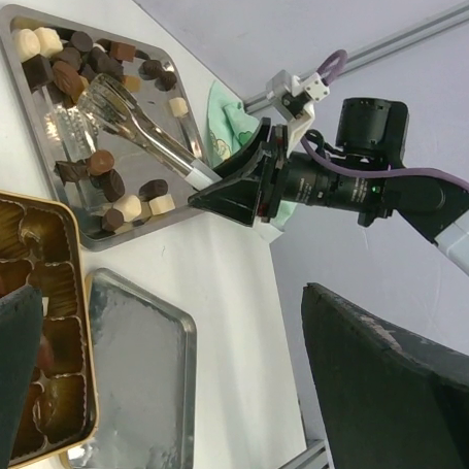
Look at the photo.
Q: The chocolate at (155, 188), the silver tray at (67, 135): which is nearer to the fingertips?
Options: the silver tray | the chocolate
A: the silver tray
